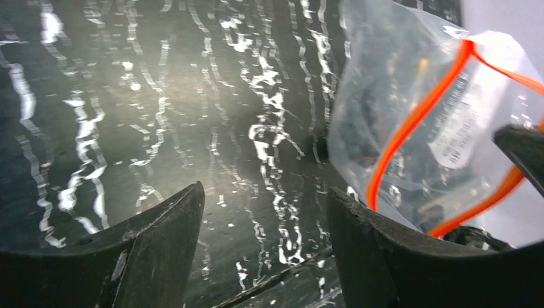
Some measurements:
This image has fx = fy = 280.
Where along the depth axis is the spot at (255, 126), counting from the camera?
Approximately 14.2 inches
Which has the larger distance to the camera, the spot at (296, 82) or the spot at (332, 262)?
The spot at (332, 262)
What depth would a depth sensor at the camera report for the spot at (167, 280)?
Approximately 3.9 inches
